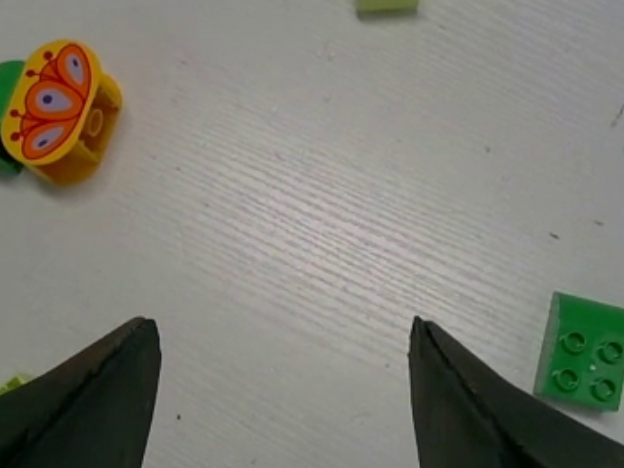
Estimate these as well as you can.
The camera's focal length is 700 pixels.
distance camera the green lego @ (587, 350)
I need it in mm. The camera is 295 mm from the green lego @ (587, 350).
What depth does the camera see the surface at (246, 411) at? I need it in mm. I'd say 317 mm.
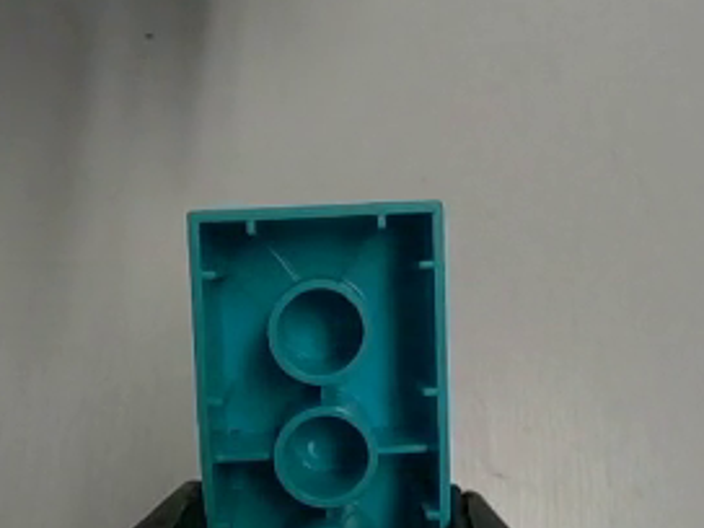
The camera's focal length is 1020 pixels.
distance camera the surface at (350, 262)
I need it in mm. The camera is 140 mm from the surface at (350, 262).
What depth does the camera see the surface at (674, 350) at? I need it in mm. I'd say 358 mm.
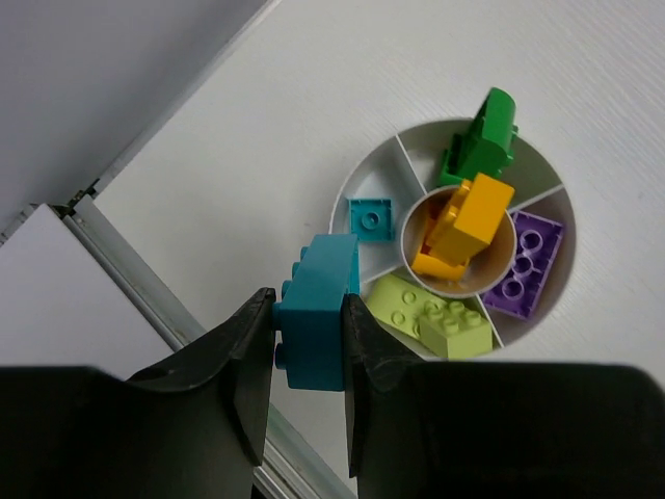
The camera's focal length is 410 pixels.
distance camera the cyan brick @ (324, 272)
I need it in mm. The camera is 144 mm from the cyan brick @ (324, 272).
What depth does the camera see the surface at (354, 225) at? I need it in mm. I'd say 303 mm.
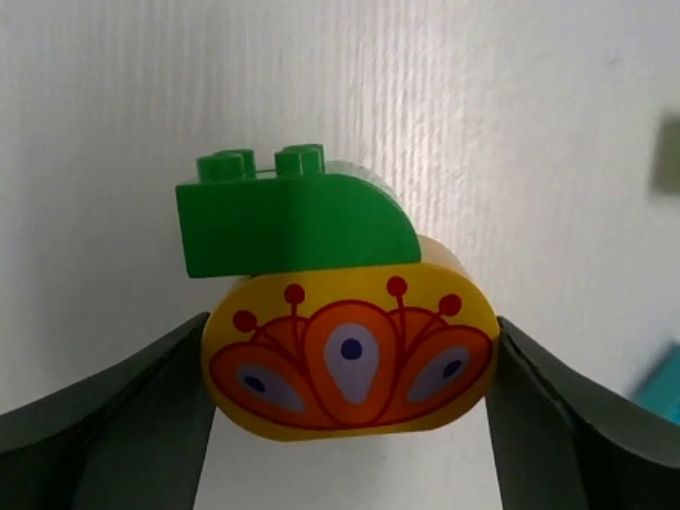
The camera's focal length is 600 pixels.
distance camera the surface at (196, 225)
I need it in mm. The camera is 120 mm from the surface at (196, 225).
What depth does the camera see the dark green lego @ (290, 227) at? I need it in mm. I'd say 119 mm.
